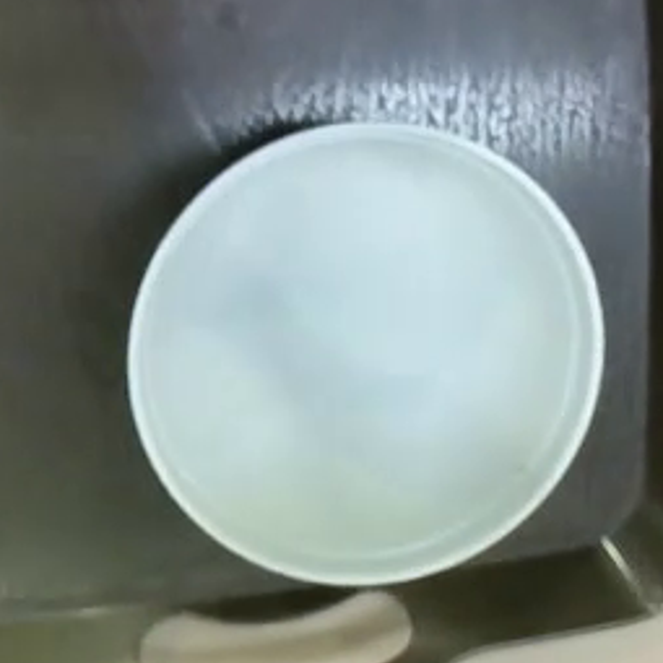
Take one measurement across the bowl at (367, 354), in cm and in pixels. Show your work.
Actual size ≈ 13.8 cm
Opposite edges: (365, 123), (365, 586)
Size in the image = 586 - 123 = 463 px
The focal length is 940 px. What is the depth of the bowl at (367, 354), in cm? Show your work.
Depth = focal length × actual size / size in the image = 940 × 13.8 / 463 = 28.0 cm
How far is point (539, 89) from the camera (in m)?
0.269
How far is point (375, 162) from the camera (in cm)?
25.5
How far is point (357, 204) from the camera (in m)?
0.261
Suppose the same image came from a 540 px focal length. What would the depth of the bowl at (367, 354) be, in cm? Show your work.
Depth = focal length × actual size / size in the image = 540 × 13.8 / 463 = 16.1 cm
